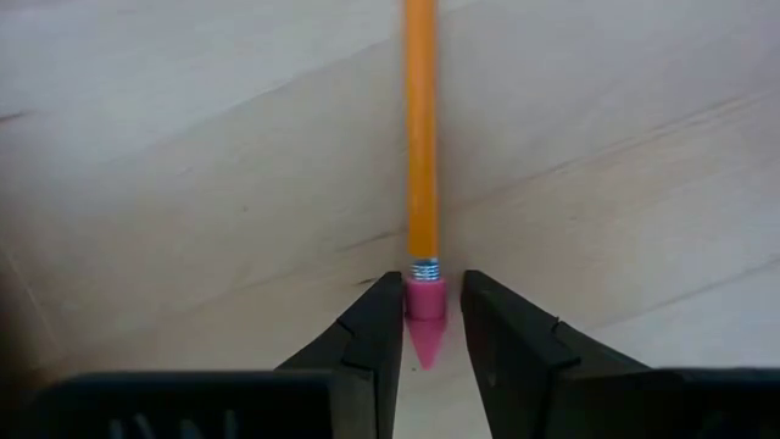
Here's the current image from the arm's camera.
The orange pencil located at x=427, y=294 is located 0.7cm from the end effector's fingertips.
